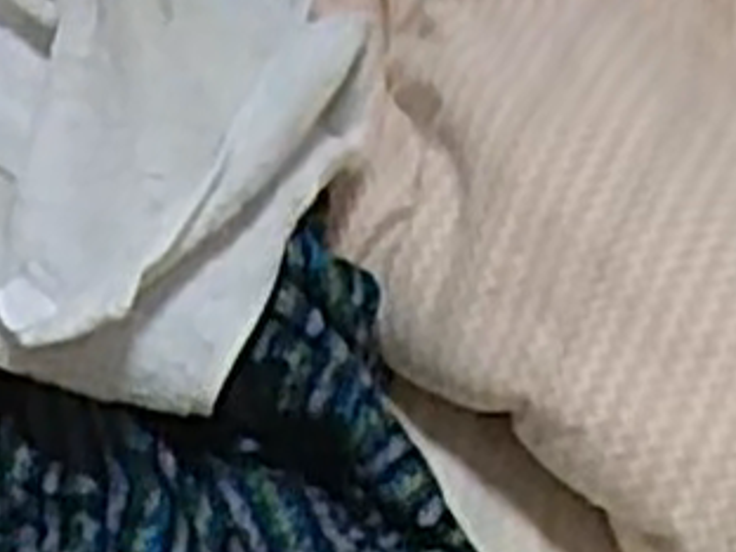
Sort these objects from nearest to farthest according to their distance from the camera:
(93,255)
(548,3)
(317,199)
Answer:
1. (93,255)
2. (317,199)
3. (548,3)

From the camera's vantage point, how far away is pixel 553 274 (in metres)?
0.700

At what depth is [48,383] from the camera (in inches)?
25.64

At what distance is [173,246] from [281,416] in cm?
8.6

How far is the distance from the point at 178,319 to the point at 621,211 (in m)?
0.186

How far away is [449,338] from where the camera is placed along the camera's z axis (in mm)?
713

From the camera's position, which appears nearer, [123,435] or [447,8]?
[123,435]

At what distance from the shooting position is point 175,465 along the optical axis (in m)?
0.658

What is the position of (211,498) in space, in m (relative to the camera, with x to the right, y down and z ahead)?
(-0.059, 0.083, 0.656)

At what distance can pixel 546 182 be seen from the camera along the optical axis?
717mm

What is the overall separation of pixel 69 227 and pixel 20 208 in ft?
0.089

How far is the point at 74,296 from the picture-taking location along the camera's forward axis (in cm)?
62.7

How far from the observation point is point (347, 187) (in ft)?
2.509

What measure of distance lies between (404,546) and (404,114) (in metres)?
0.211

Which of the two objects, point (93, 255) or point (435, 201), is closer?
point (93, 255)

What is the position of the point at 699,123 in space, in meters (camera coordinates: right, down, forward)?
(0.134, -0.062, 0.735)

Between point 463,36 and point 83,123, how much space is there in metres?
0.189

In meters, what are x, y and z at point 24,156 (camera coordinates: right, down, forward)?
(-0.136, -0.047, 0.692)

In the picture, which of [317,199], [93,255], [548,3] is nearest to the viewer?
[93,255]

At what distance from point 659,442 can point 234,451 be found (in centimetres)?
15.9

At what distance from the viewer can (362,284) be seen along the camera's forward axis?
725 mm

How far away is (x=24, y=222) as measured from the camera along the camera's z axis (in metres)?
0.655

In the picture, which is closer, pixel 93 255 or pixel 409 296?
pixel 93 255
